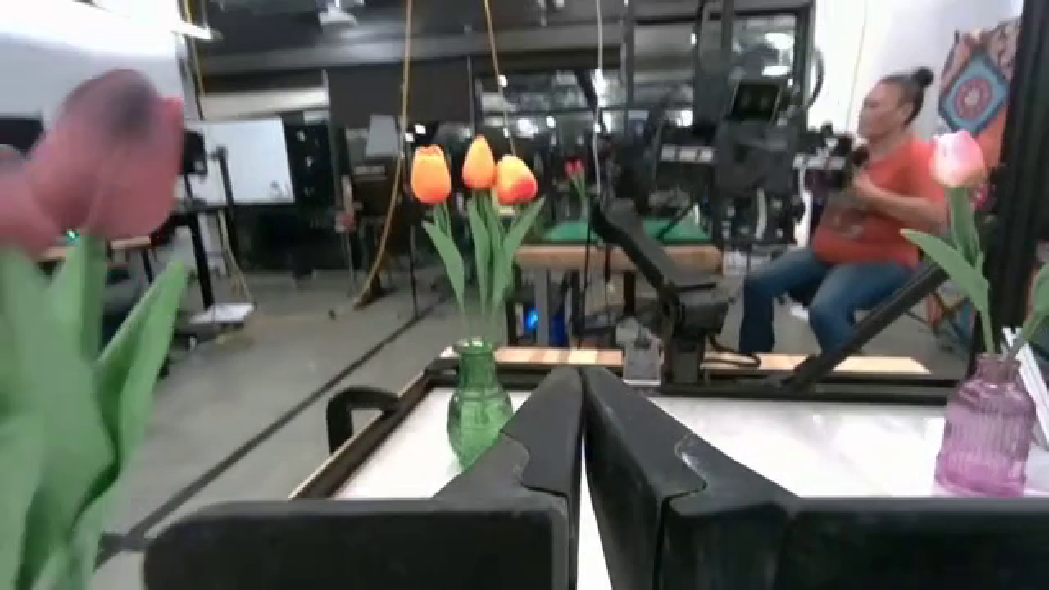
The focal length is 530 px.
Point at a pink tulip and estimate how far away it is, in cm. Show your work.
Position in the image: (959, 169)
Edges: (958, 131), (958, 187)
Size in the image = 187 - 131 = 56 px
True size: about 4.4 cm
Depth = focal length * true size / size in the image = 530 * 4.4 / 56 = 41.6 cm
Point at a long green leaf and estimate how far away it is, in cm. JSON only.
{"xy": [962, 223], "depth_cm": 45.1}
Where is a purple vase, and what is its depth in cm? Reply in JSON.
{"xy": [980, 459], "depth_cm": 47.7}
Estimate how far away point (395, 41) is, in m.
4.694
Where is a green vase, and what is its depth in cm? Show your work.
Position in the image: (479, 407)
Edges: (449, 403), (510, 403)
Size in the image = 510 - 449 = 61 px
True size: about 6.4 cm
Depth = focal length * true size / size in the image = 530 * 6.4 / 61 = 55.6 cm
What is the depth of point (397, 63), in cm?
475.2
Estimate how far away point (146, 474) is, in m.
2.208
